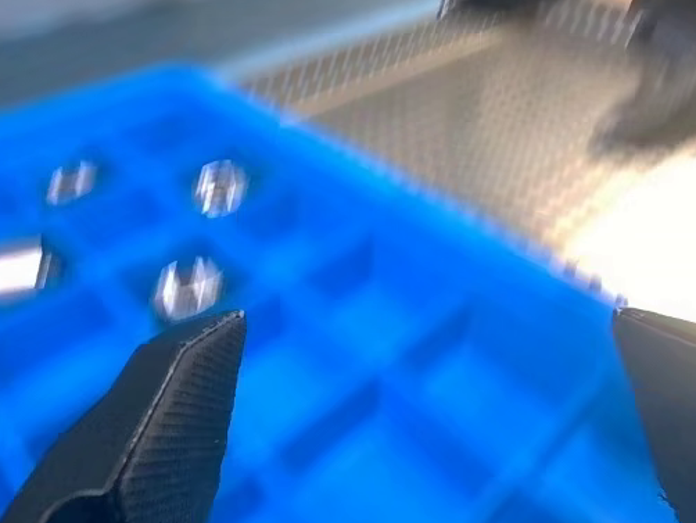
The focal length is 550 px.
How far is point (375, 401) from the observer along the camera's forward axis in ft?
0.624

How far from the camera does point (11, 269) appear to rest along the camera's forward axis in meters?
0.238

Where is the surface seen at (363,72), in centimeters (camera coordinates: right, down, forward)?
(1.3, -15.9, 46.4)

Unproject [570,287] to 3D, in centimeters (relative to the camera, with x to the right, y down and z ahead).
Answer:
(7.6, 0.9, 18.2)

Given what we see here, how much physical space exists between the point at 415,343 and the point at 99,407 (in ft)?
0.454

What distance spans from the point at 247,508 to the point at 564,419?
10.1cm

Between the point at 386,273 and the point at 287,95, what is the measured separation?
0.232m

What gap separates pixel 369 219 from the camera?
24.2 centimetres

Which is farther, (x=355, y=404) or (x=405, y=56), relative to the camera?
(x=405, y=56)

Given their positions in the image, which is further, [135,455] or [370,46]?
[370,46]

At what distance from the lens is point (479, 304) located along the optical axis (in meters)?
0.208

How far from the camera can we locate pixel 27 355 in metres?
0.211

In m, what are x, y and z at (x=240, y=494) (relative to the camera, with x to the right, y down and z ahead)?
(-0.032, 0.070, 0.160)

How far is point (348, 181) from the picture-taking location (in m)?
0.245

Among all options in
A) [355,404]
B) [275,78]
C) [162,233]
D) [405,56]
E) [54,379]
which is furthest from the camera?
[405,56]

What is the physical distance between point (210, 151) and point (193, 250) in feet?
0.285

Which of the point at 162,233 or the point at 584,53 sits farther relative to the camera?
the point at 584,53

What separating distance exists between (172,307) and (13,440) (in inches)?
2.96

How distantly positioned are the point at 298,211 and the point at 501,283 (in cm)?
12.0

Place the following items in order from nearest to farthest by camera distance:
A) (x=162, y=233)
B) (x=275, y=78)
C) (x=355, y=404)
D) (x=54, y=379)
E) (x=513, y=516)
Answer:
1. (x=513, y=516)
2. (x=355, y=404)
3. (x=54, y=379)
4. (x=162, y=233)
5. (x=275, y=78)

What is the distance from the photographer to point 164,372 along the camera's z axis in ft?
0.241

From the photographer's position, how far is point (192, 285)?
0.769 feet

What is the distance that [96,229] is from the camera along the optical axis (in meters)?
0.268
